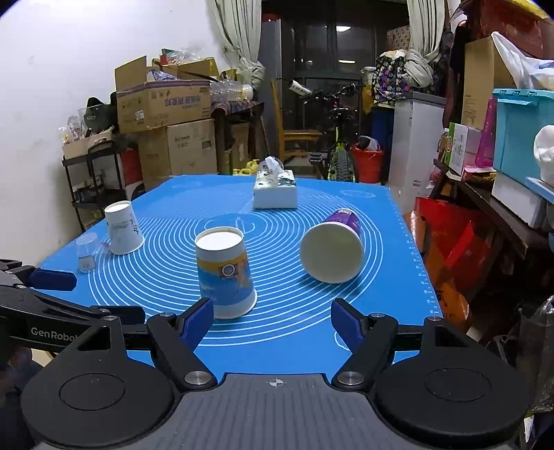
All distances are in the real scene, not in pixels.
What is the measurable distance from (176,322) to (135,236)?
0.368 metres

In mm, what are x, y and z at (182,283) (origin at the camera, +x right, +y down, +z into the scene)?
(-124, 54, 333)

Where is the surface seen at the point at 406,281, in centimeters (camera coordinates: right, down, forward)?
(18.2, 5.2, 32.4)

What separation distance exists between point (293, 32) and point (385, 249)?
312.3 centimetres

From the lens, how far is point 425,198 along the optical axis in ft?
3.389

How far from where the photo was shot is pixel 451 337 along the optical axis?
73 mm

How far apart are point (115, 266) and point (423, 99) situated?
1591 mm

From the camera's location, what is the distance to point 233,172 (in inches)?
68.82

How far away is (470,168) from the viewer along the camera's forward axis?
2.416 ft

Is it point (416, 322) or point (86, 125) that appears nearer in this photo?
point (416, 322)

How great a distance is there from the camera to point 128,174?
1.204 m

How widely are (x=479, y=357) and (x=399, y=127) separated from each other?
1.923 metres

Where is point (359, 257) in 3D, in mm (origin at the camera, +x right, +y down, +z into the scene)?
(102, 16, 300)

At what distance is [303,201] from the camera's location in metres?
0.584

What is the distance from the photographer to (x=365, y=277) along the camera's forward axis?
0.338 meters

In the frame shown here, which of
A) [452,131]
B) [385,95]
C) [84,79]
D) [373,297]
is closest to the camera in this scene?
[373,297]

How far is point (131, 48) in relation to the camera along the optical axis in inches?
46.94

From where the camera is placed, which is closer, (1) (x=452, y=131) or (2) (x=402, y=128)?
(1) (x=452, y=131)

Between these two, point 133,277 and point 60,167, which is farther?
point 60,167

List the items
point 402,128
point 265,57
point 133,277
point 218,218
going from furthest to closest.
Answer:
point 265,57 > point 402,128 > point 218,218 > point 133,277

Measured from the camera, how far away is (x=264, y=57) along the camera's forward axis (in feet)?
6.749

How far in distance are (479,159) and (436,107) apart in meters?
0.646

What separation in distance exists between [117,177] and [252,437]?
1.437 m
